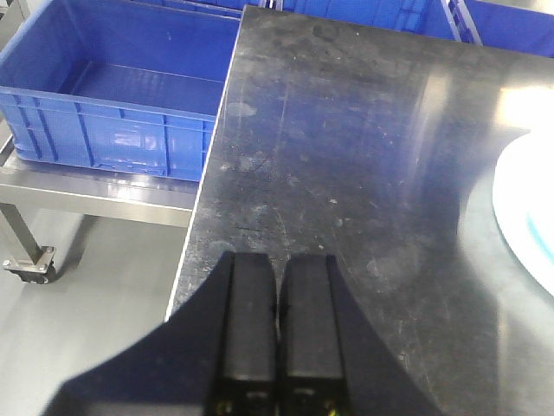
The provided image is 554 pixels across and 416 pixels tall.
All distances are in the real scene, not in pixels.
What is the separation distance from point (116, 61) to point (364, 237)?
89.2 cm

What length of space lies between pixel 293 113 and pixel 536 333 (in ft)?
0.73

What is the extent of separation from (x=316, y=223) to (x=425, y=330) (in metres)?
0.09

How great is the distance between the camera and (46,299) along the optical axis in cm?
107.0

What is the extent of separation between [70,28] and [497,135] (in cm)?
87.3

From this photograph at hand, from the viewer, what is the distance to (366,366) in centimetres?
7.6

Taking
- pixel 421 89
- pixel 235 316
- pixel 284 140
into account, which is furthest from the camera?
pixel 421 89

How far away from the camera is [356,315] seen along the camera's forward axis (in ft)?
0.30

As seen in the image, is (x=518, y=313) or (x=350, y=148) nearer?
(x=518, y=313)

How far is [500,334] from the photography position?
25.2 cm

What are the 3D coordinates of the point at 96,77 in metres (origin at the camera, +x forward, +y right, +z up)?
(0.981, -0.389, 0.248)

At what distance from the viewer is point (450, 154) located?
350 millimetres

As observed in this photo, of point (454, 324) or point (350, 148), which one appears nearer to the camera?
point (454, 324)

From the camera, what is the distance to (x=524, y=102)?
41.6cm

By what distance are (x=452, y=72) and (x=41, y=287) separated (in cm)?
106.2

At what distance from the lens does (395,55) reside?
1.436ft

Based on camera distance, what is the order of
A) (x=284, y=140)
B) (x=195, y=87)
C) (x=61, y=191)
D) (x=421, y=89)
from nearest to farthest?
(x=284, y=140), (x=421, y=89), (x=61, y=191), (x=195, y=87)

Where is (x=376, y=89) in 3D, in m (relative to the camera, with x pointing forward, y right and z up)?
(0.396, 0.097, 0.089)

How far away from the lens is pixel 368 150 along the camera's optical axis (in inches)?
13.33

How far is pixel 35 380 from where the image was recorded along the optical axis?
939 mm

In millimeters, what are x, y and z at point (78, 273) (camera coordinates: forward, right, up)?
(1127, -494, -221)

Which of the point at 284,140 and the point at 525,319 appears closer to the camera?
the point at 525,319

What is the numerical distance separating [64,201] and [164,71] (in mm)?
399
